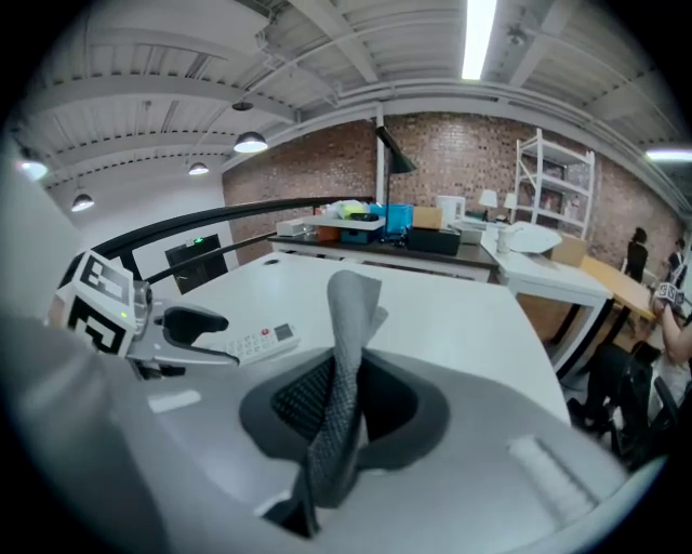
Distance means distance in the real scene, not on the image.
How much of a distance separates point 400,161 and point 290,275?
660 millimetres

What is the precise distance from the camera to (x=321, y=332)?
0.788 ft

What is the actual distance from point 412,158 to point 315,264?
2454 millimetres

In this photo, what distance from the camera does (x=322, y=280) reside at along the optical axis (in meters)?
0.393

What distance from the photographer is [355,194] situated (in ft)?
8.673

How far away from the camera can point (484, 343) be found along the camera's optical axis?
191 millimetres

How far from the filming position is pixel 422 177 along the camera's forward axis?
2.094m

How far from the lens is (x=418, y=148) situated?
1.936m

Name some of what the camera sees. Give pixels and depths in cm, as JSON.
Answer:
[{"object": "remote", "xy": [258, 341], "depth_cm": 21.4}, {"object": "grey cloth", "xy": [344, 379], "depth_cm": 8.7}]

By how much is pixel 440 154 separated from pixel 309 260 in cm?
249.6

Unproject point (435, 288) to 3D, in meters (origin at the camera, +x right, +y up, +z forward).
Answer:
(0.191, -0.044, 0.343)

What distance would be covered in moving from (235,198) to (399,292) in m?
5.738

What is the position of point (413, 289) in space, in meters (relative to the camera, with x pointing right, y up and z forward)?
(0.138, -0.045, 0.344)

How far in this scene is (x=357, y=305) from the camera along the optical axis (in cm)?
10.7

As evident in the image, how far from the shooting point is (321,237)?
2.612 feet

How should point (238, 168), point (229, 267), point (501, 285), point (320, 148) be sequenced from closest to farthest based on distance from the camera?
point (501, 285) → point (320, 148) → point (238, 168) → point (229, 267)

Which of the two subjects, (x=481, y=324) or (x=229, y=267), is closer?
(x=481, y=324)

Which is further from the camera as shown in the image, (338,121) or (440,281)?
(338,121)
